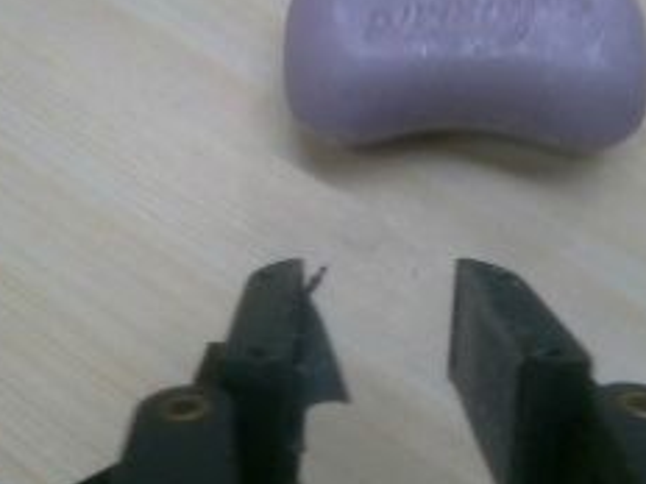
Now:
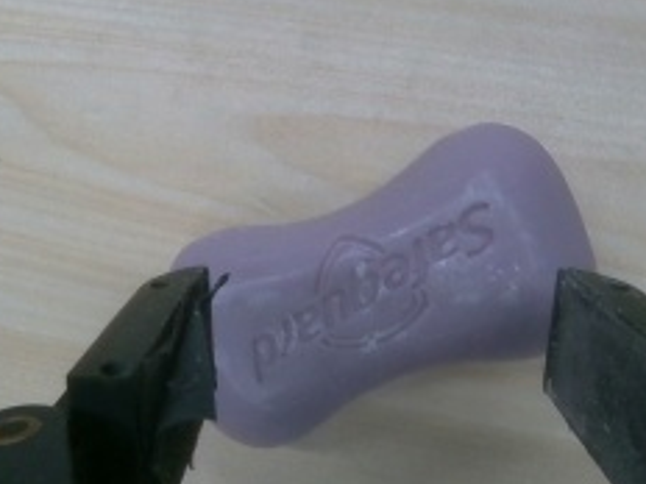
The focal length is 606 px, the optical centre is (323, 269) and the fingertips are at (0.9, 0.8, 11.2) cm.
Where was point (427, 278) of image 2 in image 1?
[532, 17]
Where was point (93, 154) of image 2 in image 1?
out of view
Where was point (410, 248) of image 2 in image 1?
out of view
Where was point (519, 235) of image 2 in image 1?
[610, 14]
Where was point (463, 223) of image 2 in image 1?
out of view
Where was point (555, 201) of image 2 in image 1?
[633, 15]
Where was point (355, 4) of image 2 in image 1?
out of view
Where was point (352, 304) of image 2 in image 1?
[466, 14]
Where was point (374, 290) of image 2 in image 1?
[487, 11]
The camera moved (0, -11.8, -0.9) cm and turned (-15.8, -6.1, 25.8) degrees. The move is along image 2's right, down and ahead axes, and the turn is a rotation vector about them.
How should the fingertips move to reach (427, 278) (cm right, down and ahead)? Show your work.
In image 1: (532, 17)
Lens distortion: small
With the camera's turn undone = (532, 17) rotated by (15.8, 6.1, -25.8) degrees = (448, -327)
Parallax in y = -327 − 278 = -605 px
Pixels from centre = -327 − 269 = -596 px
Depth = (focal length × move down − pixels from centre × move ahead) / parallax = (606 × (-11.8) − (-596) × (-0.9)) / (-605) = (-7150.8 − 536.4) / (-605) = -7687.2 / (-605) = 12.7 cm
Right of the camera = (x − centre x) × depth / focal length = (427 − 323) × 12.7 / 606 = 2.2 cm
Down from the camera = (y − centre y) × depth / focal length = (278 − 269) × 12.7 / 606 = 0.2 cm
From the fingertips = (right, down, depth) − fingertips = (2.2, 0.2, 12.7) − (0.9, 0.8, 11.2) = (1.3, -0.6, 1.5) cm
Between the fingers? no
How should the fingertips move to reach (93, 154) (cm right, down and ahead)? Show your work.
In image 1: out of view, so can't triangulate
Depth ≈ 16.3 cm
Right of the camera = (x − centre x) × depth / focal length = (93 − 323) × 16.3 / 606 = -6.2 cm
Down from the camera = (y − centre y) × depth / focal length = (154 − 269) × 16.3 / 606 = -3.1 cm
From the fingertips = (right, down, depth) − fingertips = (-6.2, -3.1, 16.3) − (0.9, 0.8, 11.2) = (-7.1, -3.9, 5.1) cm
Between the fingers? no
